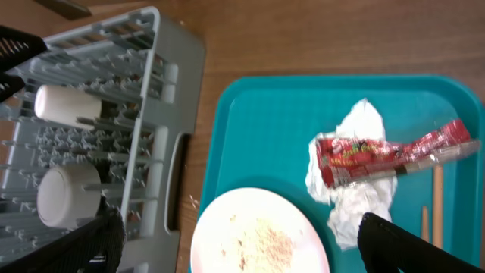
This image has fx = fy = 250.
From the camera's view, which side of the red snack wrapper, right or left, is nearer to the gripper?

left

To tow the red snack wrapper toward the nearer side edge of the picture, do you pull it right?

yes

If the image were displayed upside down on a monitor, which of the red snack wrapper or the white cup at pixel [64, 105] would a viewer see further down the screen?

the white cup

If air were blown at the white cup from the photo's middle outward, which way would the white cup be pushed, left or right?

left

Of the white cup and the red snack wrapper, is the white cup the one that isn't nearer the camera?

yes

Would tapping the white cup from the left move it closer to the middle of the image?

yes

